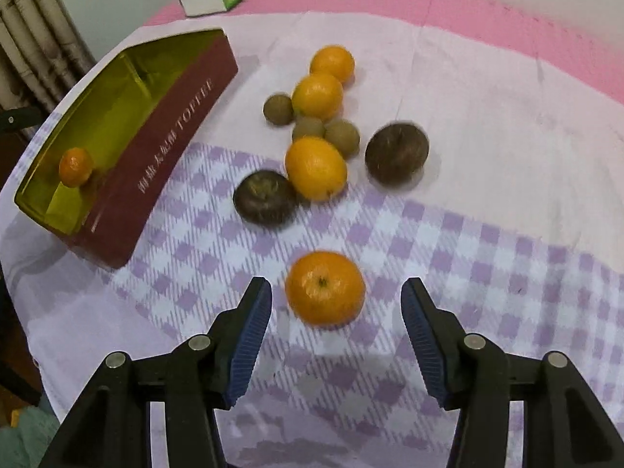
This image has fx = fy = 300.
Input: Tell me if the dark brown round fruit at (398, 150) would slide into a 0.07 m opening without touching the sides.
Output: yes
